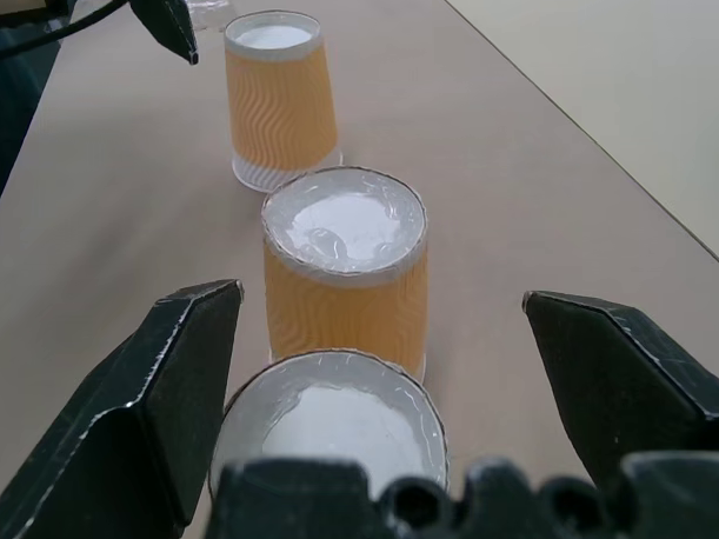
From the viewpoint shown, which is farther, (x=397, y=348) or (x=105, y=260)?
(x=105, y=260)

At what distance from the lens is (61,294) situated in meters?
0.237

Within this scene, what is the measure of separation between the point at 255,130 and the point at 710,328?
264mm

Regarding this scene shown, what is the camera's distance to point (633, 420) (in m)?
0.069

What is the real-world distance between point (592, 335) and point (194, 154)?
0.998 ft

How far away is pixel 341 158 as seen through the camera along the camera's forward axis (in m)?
0.322

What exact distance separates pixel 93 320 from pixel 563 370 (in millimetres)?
220

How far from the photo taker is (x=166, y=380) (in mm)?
63

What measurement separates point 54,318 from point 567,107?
400 millimetres

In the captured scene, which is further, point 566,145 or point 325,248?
point 566,145

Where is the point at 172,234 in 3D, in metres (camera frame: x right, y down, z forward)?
(-0.109, -0.020, 0.269)

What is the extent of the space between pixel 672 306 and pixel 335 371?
8.42 inches

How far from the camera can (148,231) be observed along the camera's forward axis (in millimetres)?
271

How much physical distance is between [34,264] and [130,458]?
0.243m

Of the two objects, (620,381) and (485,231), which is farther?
(485,231)

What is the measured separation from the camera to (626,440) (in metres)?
0.071

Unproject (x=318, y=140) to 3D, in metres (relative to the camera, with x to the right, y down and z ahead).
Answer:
(-0.025, -0.078, 0.282)

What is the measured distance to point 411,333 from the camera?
0.168m

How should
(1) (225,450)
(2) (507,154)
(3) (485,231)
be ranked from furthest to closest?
(2) (507,154)
(3) (485,231)
(1) (225,450)

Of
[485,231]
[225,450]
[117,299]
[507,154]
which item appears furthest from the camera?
[507,154]

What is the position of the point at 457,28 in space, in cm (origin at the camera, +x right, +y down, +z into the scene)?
(10.7, -26.4, 51.1)

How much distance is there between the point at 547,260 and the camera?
266 millimetres

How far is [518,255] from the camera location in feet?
0.881
